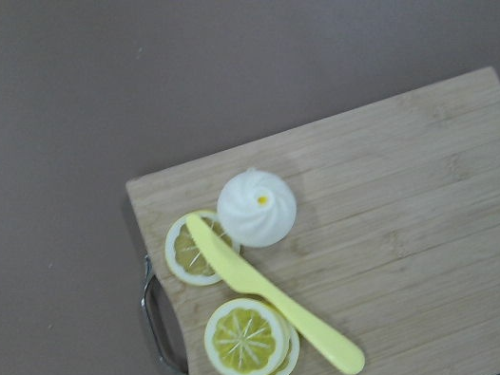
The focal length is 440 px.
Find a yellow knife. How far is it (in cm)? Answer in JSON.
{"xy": [236, 271], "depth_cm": 33.6}
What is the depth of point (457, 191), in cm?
36.4
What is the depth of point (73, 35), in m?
0.389
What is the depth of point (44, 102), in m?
0.378
